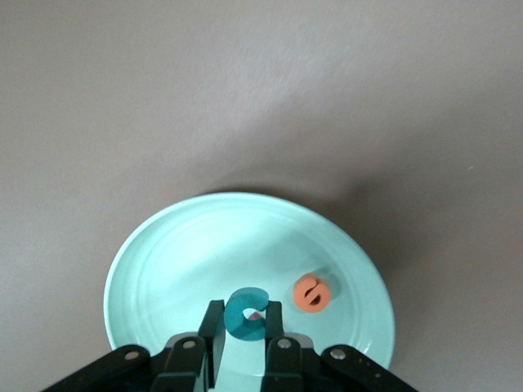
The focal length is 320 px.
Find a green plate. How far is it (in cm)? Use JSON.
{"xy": [207, 247], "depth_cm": 21.8}
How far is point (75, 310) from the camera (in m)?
0.253
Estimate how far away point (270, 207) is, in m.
0.191
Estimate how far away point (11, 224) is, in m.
0.239
